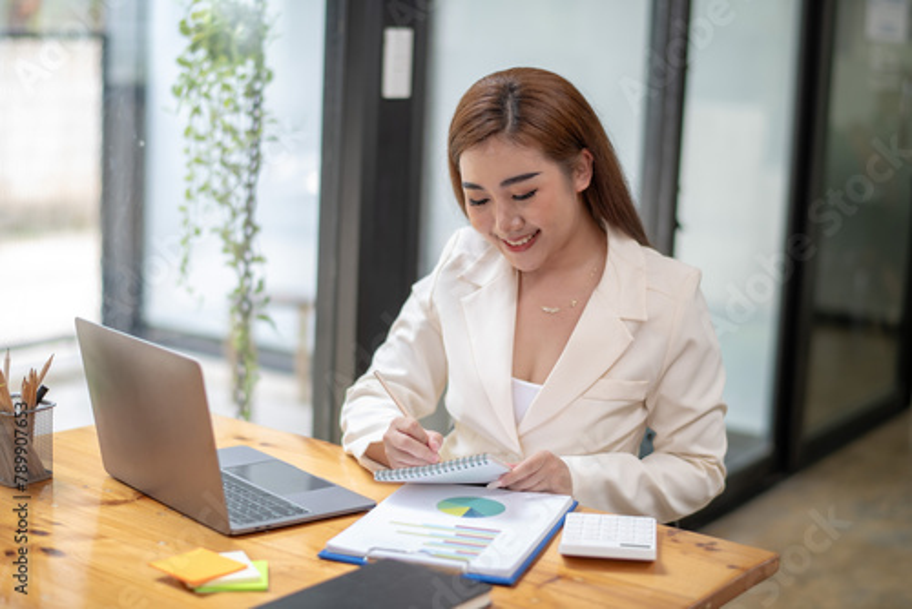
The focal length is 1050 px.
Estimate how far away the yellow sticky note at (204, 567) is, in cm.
125.3
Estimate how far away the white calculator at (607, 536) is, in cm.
136.0
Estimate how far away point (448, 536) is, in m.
1.302
